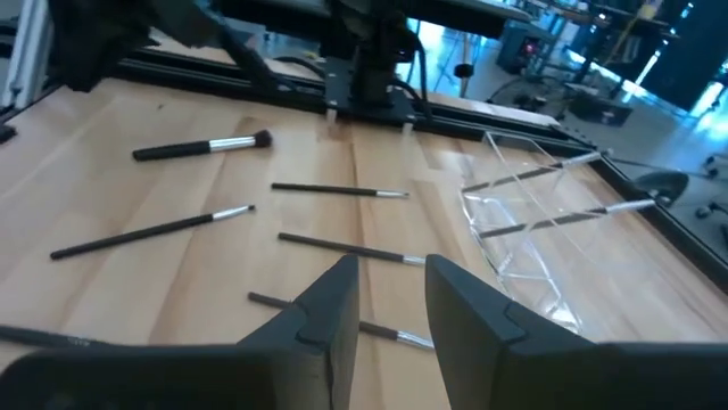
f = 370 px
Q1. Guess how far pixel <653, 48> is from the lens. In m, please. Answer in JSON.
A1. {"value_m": 3.727}

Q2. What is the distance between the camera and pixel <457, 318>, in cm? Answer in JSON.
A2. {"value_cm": 8.0}

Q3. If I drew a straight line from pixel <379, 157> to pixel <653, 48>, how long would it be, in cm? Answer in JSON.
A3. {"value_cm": 470.4}

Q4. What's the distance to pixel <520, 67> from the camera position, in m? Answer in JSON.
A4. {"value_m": 3.889}

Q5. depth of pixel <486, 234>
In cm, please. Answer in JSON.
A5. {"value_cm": 35.9}

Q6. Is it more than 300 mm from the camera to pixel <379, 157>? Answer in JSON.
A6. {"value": true}

